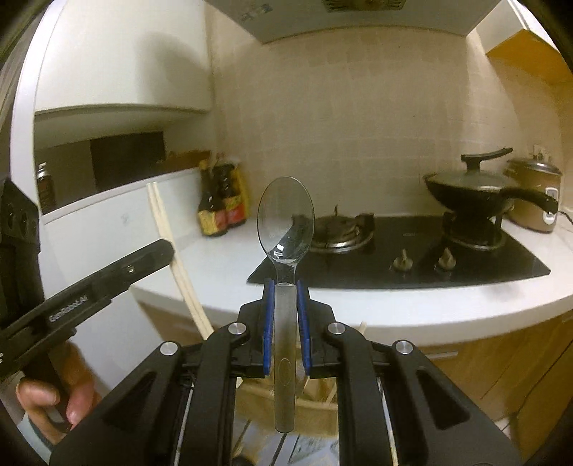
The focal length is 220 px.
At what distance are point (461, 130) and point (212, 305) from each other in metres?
0.96

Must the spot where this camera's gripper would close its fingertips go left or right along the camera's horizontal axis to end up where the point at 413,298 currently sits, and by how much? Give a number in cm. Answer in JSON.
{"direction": "right", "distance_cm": 20.9}

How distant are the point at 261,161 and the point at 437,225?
689 millimetres

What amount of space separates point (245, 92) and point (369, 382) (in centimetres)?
97.3

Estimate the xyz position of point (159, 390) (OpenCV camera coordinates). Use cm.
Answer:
(-3.8, 4.7, 4.5)

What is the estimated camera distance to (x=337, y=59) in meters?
0.62

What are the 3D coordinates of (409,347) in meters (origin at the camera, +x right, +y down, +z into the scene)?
(0.045, 0.041, 0.063)

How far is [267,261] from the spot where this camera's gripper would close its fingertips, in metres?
0.39

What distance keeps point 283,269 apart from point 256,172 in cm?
81.3

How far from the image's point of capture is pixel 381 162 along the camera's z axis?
720mm

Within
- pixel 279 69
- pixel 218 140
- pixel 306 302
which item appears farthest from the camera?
pixel 218 140

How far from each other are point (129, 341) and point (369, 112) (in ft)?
3.50

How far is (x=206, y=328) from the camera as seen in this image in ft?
0.48

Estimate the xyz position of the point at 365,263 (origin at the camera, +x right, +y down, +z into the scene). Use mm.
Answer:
(167, 62, 442)

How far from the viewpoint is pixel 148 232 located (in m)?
0.56

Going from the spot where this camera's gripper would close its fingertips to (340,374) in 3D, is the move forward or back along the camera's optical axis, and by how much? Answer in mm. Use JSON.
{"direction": "back", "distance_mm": 66}

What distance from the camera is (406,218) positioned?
658 millimetres

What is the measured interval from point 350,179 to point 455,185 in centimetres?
43.7

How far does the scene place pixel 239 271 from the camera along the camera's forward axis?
493mm

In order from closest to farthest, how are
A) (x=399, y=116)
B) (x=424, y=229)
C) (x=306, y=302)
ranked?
(x=306, y=302) → (x=424, y=229) → (x=399, y=116)

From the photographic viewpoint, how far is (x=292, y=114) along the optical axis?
0.75 metres

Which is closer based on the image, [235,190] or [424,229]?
[424,229]

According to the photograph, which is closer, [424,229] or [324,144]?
[424,229]

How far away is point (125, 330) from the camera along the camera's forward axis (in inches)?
17.62

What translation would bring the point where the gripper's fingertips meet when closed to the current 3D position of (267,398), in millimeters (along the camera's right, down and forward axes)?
(-20, 127, 45)

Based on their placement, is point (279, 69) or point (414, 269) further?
point (279, 69)

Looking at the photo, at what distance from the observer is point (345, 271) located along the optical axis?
0.42 m
